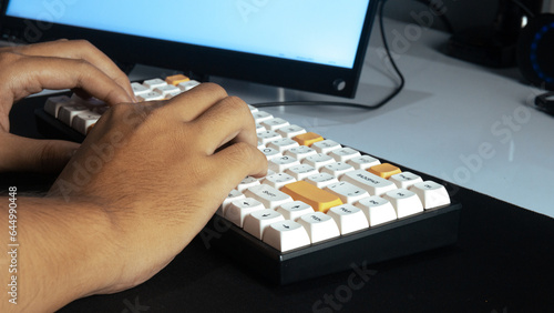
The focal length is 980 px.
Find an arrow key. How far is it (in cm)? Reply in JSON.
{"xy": [286, 235], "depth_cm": 44.2}
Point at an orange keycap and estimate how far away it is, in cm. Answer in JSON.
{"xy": [311, 195], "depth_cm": 47.4}
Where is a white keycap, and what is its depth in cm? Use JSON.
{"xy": [368, 182], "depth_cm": 48.8}
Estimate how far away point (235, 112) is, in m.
0.50
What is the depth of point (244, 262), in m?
0.46
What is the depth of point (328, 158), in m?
0.52
